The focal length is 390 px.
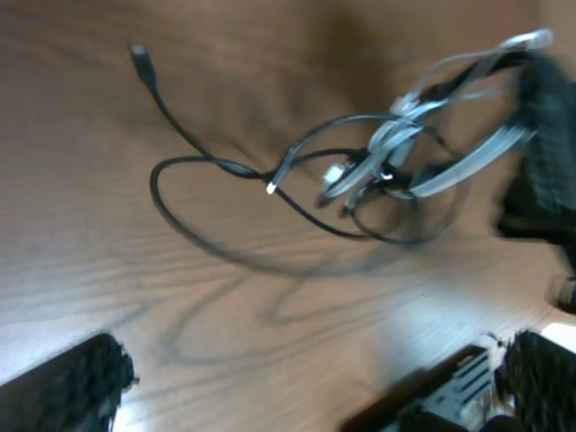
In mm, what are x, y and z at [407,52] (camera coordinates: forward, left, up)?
(493, -155, 212)

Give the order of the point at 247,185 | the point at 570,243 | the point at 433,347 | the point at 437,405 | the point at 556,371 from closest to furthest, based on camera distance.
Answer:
the point at 556,371 < the point at 570,243 < the point at 247,185 < the point at 437,405 < the point at 433,347

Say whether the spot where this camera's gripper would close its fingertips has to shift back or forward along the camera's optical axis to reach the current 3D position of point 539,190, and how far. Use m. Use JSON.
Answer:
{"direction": "forward", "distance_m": 0.112}

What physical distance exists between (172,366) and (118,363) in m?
0.251

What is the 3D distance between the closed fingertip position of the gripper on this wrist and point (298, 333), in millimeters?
314

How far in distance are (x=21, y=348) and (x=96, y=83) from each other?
0.190 meters

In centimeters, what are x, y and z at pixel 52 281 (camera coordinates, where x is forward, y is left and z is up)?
(27.8, 16.1, -4.5)

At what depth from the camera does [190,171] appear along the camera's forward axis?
333mm

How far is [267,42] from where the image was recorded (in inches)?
14.72

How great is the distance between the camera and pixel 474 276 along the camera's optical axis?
0.585m

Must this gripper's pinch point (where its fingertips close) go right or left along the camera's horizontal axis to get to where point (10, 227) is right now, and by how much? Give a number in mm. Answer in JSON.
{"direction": "left", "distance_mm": 186}

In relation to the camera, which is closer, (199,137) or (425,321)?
(199,137)

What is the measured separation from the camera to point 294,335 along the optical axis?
394 mm

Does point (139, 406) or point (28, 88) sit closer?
point (28, 88)

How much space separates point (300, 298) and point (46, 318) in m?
0.216

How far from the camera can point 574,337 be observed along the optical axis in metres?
0.799

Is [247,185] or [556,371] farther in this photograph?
[247,185]

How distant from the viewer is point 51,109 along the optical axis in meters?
0.278

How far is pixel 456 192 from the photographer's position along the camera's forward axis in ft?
1.827

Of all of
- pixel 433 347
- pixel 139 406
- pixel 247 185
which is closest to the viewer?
pixel 139 406

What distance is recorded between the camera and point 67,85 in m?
0.283

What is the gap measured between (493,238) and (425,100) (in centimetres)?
44.1

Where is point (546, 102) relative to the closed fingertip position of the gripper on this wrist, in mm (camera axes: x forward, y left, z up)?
(94, -126, 92)

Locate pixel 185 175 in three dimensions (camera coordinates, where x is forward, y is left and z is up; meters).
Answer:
(0.330, 0.084, 0.033)

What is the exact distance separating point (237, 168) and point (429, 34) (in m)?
0.355

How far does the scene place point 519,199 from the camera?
0.730 feet

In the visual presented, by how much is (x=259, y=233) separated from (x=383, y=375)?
0.248 metres
